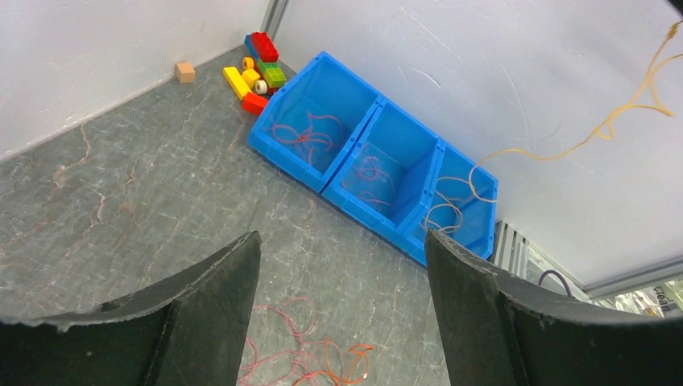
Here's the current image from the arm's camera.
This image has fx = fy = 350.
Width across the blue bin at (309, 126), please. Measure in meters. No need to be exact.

about 0.15 m

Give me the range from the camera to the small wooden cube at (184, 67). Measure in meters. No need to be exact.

about 0.61 m

